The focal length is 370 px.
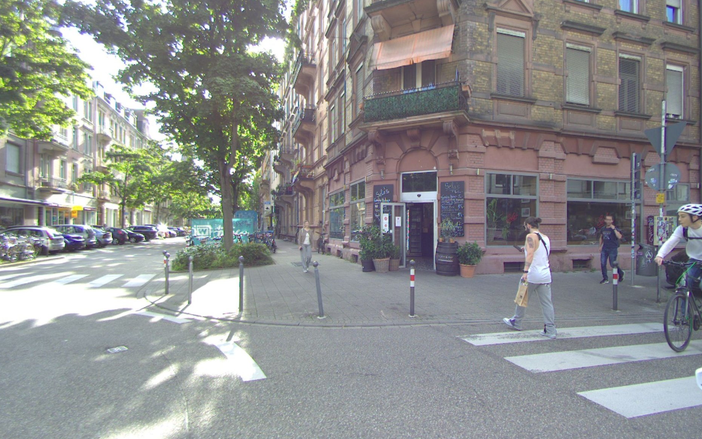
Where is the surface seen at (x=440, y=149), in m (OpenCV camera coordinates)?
(2.76, -2.08, 11.53)

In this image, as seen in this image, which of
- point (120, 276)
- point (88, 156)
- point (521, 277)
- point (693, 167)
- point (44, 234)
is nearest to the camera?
point (521, 277)

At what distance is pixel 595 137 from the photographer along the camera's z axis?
12.9 m

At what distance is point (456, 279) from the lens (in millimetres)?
9963

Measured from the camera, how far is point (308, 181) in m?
23.4

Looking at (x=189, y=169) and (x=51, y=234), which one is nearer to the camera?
(x=51, y=234)

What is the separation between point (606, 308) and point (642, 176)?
10.4 ft

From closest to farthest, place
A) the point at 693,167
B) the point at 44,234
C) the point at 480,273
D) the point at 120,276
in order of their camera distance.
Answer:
1. the point at 480,273
2. the point at 120,276
3. the point at 693,167
4. the point at 44,234

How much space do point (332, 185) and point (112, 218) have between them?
140 feet

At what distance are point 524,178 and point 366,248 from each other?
19.1 ft

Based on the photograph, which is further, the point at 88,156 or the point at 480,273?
the point at 88,156

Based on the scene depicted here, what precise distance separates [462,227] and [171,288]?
322 inches

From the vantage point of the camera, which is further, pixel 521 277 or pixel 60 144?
pixel 60 144

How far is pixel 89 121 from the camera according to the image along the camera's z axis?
132 feet

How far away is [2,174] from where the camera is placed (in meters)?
25.6

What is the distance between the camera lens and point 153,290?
9407mm

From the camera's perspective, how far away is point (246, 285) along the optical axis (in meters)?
9.47

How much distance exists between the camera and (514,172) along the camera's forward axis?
1172 cm

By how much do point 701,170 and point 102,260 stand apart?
2492 centimetres

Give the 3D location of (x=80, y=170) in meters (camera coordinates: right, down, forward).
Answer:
(-27.58, -4.84, 38.22)

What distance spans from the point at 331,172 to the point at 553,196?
10.1m

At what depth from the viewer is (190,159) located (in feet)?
115

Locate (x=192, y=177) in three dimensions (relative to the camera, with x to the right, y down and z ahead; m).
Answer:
(-14.82, -3.79, 35.04)
